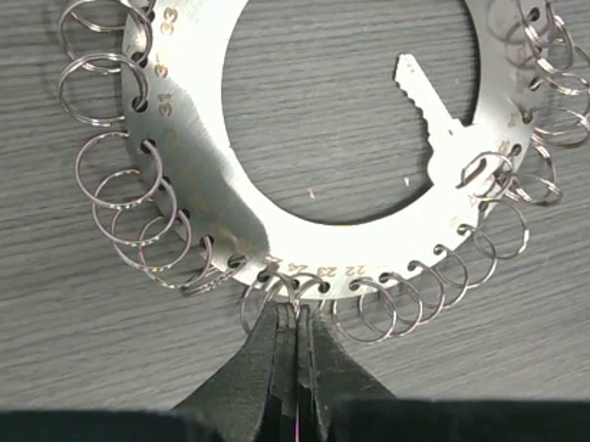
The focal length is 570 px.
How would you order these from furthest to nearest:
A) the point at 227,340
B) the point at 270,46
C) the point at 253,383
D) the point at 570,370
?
the point at 570,370 > the point at 227,340 > the point at 270,46 > the point at 253,383

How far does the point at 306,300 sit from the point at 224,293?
0.029 metres

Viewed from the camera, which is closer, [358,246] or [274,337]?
[274,337]

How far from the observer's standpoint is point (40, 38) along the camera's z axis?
0.470 feet

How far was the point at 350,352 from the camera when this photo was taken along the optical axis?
0.685ft

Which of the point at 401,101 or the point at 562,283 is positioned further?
the point at 562,283

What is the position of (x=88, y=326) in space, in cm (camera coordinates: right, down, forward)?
(-6.3, 3.2, 17.2)

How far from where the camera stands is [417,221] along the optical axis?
195 mm

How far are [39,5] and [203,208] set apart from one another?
68 mm

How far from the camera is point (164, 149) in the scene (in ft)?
0.530

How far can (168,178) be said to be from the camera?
0.540 ft

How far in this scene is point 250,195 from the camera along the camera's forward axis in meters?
0.174

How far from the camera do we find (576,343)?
0.249m

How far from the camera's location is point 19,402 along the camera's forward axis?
173mm

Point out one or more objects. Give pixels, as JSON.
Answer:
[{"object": "keyring", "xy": [187, 68]}]

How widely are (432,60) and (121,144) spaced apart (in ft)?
0.325

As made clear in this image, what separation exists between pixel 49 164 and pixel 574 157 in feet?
0.599

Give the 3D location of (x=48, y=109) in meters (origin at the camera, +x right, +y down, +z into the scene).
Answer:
(-0.064, -0.029, 0.149)
